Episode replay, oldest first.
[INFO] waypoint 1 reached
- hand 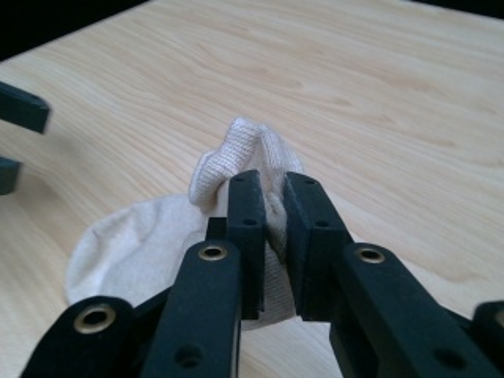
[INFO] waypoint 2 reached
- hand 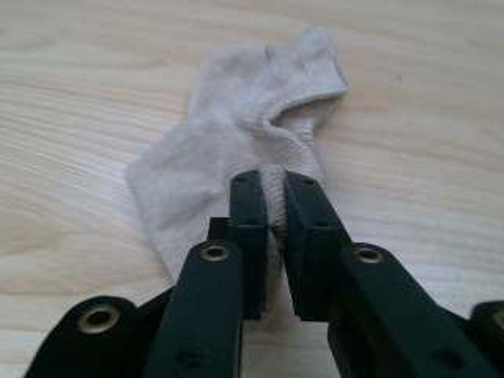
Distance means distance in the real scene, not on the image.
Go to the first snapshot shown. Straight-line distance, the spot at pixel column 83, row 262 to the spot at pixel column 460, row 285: 8.0 inches.
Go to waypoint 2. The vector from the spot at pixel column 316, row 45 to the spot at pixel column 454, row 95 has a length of 2.8 inches.
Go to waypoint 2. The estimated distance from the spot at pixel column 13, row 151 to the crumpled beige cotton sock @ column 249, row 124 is 4.1 inches.
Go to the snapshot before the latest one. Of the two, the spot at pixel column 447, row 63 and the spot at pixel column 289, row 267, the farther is the spot at pixel column 447, row 63.
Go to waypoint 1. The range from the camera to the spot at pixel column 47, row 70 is 14.0 inches.
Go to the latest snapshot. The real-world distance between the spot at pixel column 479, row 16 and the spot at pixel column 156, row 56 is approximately 7.4 inches.
